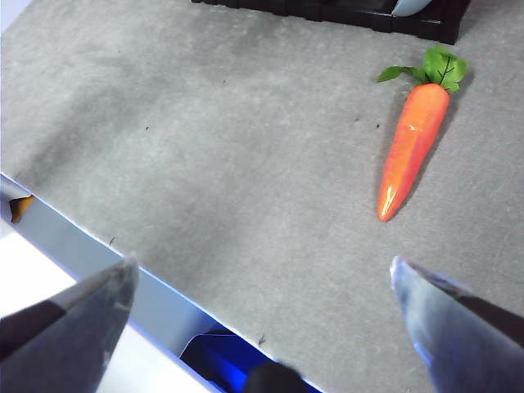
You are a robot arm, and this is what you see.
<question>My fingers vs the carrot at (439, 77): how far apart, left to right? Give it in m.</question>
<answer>Right by 0.170m.</answer>
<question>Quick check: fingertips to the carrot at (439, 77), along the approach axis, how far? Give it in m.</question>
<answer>0.270m.</answer>
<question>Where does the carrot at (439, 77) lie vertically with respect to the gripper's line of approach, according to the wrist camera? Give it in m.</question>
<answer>Up by 0.049m.</answer>
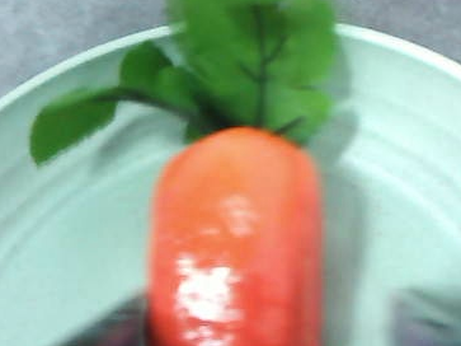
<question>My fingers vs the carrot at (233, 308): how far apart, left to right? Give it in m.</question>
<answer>Left by 0.007m.</answer>
